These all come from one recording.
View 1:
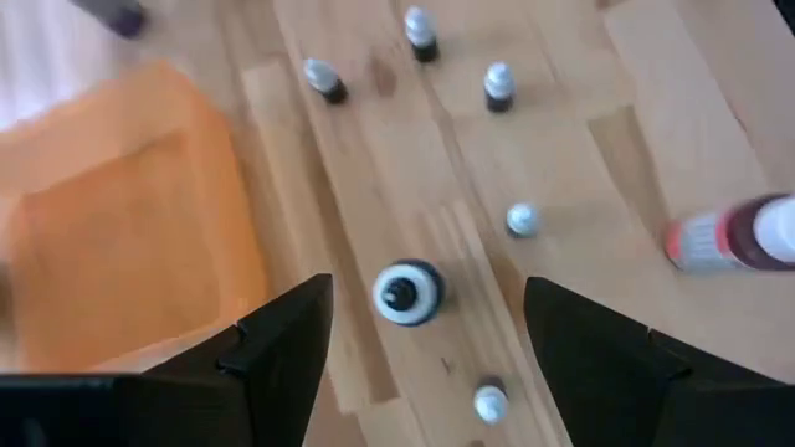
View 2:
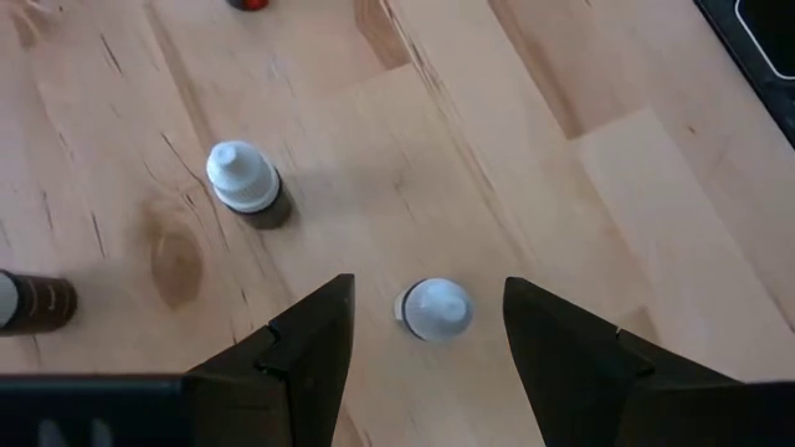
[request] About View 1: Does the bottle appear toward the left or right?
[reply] right
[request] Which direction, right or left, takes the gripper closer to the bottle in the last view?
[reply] left
